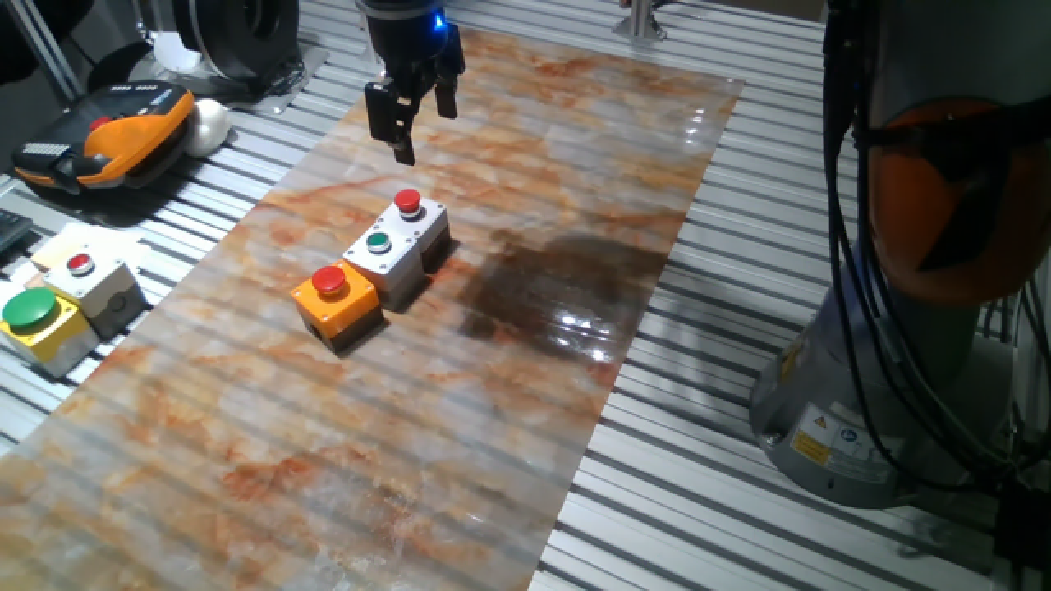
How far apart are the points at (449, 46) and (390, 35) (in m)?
0.11
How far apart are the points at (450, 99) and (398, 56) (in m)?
0.12
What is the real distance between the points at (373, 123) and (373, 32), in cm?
8.6
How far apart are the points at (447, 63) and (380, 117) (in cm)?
13.8
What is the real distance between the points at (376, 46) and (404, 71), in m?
0.03
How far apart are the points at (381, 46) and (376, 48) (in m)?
0.01
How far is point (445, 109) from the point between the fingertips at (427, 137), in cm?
4.3
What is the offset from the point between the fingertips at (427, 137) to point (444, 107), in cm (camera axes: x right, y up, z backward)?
1.6, 3.7, -1.7
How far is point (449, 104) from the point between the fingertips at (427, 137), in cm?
4.6
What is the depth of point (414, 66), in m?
0.74
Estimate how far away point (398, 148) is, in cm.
78.0
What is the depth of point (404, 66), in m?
0.73
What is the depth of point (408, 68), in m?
0.74
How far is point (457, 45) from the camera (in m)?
0.80
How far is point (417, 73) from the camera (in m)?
0.75
